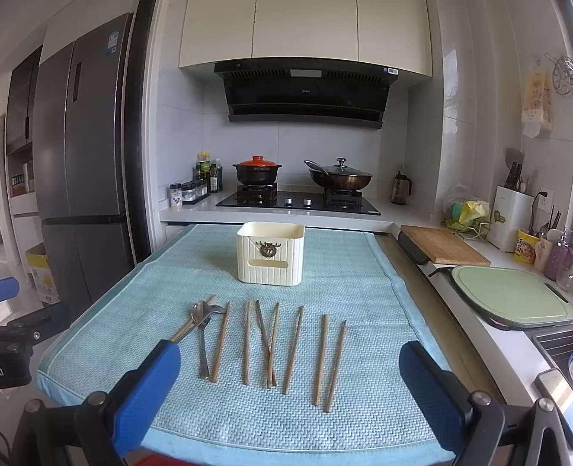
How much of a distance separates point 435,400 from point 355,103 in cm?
141.6

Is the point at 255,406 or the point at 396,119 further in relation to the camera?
the point at 396,119

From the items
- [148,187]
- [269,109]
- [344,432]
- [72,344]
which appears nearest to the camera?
[344,432]

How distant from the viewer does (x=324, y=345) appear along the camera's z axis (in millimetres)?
413

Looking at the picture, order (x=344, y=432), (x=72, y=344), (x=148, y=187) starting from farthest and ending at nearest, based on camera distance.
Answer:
(x=148, y=187) → (x=72, y=344) → (x=344, y=432)

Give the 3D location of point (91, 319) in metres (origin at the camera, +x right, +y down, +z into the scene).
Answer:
(-0.393, 0.159, 0.403)

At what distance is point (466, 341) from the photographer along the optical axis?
40.0cm

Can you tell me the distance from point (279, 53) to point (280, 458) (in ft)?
4.25

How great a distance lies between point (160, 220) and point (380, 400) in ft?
3.49

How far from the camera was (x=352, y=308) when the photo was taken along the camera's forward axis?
525 mm

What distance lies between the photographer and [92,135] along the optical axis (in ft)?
3.01

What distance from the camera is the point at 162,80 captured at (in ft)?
3.03

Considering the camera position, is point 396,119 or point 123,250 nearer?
point 123,250

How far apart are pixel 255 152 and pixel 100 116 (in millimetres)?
883

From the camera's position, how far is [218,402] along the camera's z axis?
291mm

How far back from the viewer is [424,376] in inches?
3.04

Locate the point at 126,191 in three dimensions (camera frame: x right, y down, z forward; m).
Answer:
(-0.679, -0.196, 0.978)

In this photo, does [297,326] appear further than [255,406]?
Yes

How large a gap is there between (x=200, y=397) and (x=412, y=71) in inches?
52.96

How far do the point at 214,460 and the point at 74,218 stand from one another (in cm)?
135.4

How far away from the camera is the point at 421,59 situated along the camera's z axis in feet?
3.00

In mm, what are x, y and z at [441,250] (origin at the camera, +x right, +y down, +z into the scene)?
(433, 38, 653)

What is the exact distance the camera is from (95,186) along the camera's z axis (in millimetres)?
988
